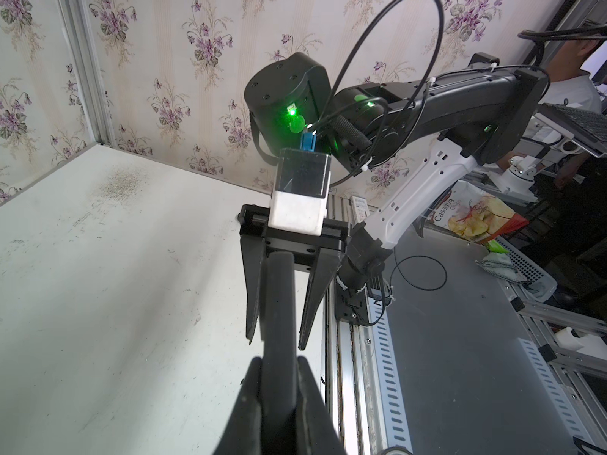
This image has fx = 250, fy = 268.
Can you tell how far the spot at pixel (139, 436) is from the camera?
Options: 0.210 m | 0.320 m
0.320 m
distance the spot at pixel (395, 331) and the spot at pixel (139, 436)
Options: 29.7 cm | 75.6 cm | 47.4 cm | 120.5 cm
47.4 cm
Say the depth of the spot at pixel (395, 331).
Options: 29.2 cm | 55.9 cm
55.9 cm
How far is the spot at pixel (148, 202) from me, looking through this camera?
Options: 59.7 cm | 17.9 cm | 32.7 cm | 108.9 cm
59.7 cm
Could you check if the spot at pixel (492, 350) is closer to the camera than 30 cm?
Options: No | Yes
No
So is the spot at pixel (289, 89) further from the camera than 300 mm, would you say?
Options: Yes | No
No
